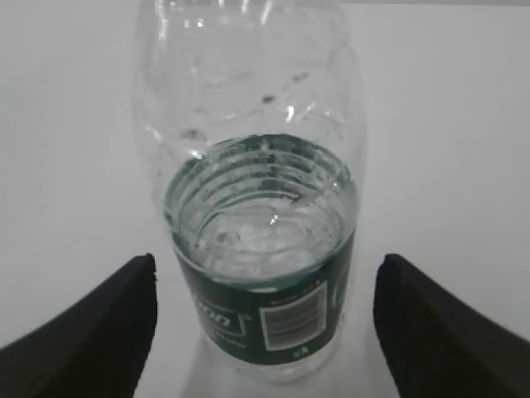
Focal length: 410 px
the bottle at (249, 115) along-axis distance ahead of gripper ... 18 cm
